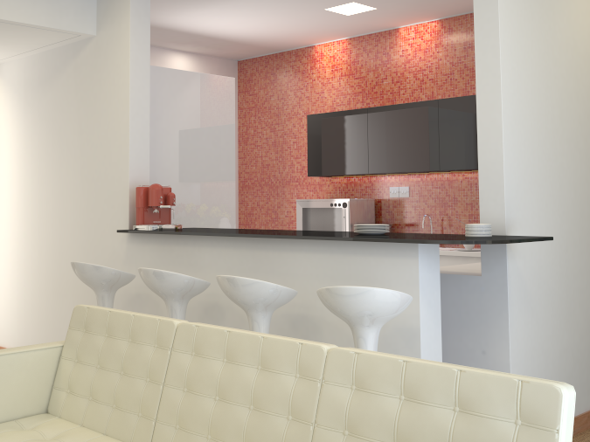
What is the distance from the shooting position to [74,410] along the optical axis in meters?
3.41

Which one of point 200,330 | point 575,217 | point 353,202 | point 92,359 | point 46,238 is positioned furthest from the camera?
point 353,202

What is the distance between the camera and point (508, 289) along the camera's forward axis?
438 centimetres

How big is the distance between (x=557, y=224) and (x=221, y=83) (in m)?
3.12

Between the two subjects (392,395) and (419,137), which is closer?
(392,395)

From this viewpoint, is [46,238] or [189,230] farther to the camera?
[46,238]

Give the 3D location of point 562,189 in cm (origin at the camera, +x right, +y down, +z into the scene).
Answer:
(164, -20, 489)

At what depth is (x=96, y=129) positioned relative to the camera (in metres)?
6.05

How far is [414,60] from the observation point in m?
7.69

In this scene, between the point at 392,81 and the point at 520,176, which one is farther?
the point at 392,81

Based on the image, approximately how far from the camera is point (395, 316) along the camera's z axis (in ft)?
12.3

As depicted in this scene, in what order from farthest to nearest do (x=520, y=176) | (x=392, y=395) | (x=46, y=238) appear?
(x=46, y=238)
(x=520, y=176)
(x=392, y=395)

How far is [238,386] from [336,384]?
17.3 inches

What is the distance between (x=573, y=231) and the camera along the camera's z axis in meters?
4.99

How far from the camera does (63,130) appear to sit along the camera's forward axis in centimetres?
640

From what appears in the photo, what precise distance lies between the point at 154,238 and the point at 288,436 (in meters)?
3.16

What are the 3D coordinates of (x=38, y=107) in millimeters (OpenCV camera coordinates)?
(-2273, -1006, 6686)

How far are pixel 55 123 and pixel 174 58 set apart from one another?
256 cm

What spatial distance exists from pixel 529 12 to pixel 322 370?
2.98 metres

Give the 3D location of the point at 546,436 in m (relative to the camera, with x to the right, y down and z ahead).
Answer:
(0.63, 0.53, 2.05)

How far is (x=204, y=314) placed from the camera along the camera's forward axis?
204 inches

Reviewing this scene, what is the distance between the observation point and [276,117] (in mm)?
9018

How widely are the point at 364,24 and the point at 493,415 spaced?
607cm
